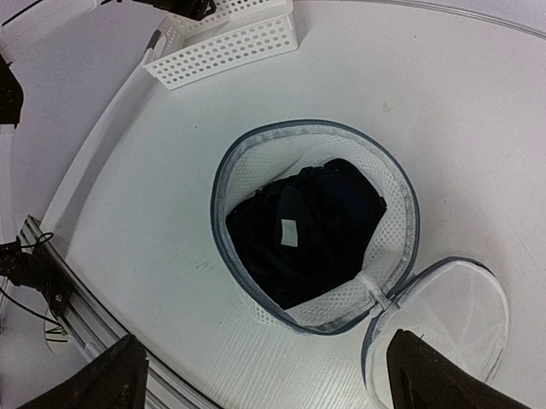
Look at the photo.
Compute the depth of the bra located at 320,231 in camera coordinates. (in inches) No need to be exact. Roughly 10 inches.
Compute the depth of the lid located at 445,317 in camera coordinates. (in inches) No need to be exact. Roughly 8 inches.
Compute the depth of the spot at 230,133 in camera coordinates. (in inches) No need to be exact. Roughly 17 inches.
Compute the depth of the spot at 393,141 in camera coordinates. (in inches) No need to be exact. Roughly 13 inches.
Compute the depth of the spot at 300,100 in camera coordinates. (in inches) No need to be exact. Roughly 16 inches.
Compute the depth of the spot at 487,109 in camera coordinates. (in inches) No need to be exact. Roughly 12 inches.
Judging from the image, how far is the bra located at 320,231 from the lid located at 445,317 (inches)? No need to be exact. Straight line: 5 inches.
